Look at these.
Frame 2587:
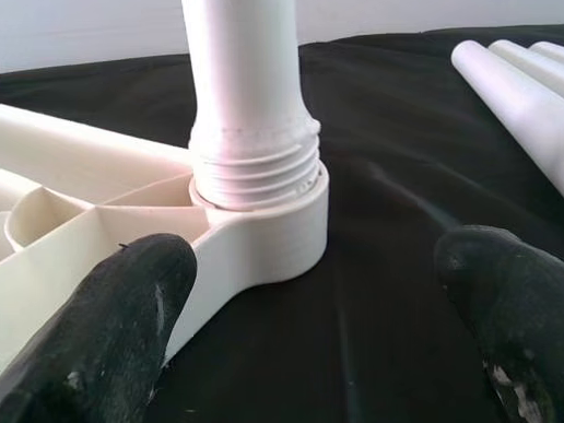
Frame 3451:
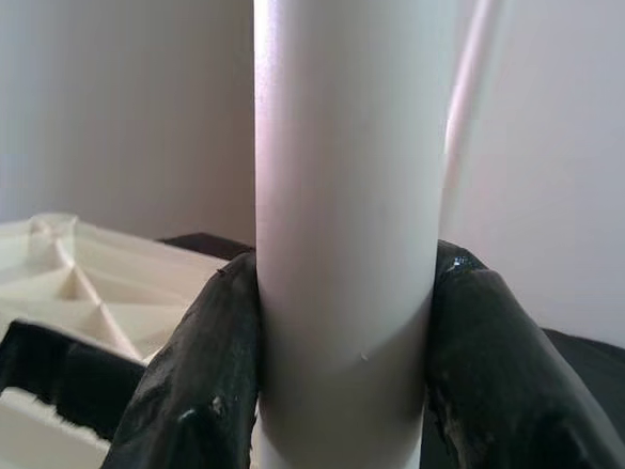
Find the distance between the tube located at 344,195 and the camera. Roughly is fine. The tube located at 344,195 sits about 66 millimetres away.
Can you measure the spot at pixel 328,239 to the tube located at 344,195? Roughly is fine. roughly 7 millimetres
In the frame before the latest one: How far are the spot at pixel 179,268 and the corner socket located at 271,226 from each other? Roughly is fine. roughly 69 millimetres
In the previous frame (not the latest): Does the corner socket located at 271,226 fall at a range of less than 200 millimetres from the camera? yes
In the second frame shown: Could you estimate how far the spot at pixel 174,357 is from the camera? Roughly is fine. Depth: 62 millimetres.
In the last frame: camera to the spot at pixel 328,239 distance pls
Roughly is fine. 67 millimetres.
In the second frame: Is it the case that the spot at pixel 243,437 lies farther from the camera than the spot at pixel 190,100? no
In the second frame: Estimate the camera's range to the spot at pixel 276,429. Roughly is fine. I'd estimate 80 millimetres.
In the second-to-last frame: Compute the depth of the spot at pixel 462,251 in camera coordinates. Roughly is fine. It's roughly 88 millimetres from the lens.
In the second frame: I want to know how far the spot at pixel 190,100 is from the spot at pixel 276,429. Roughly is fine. About 817 millimetres apart.
